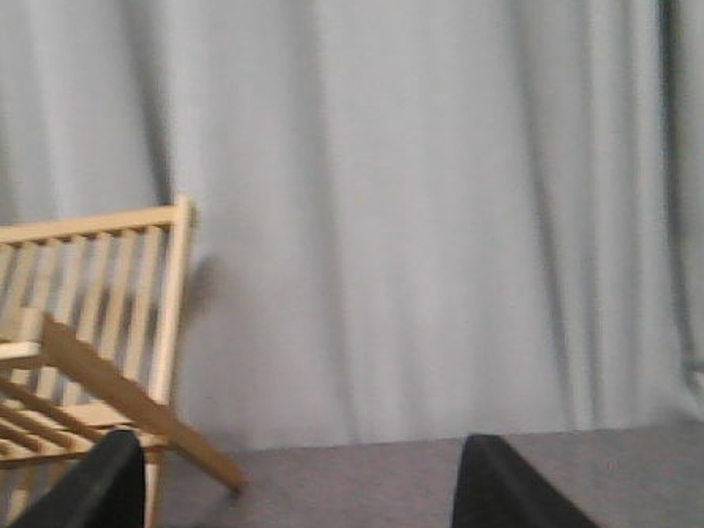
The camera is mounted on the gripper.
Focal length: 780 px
Input: Is pixel column 348, row 509 less than 30 cm out from the lens?
Output: No
Input: Estimate the camera's range to pixel column 521, row 87.
Output: 67.0 cm
Input: I want to know how far pixel column 348, row 509 is from pixel column 674, row 448.
Output: 28.2 cm
Input: Pixel column 386, row 293 — depth?
Output: 73.5 cm
Input: I want to know how far pixel column 412, row 71 is from pixel column 386, row 293.
Output: 20.3 cm
Input: how far is pixel column 624, row 51 from pixel column 521, row 87 in real life
Output: 8.3 cm
Input: I'd like the distance from the camera to pixel column 412, row 71.
Output: 66.8 cm
Input: Check whether the distance from the camera to pixel column 624, row 51 is below 30 cm.
Output: No
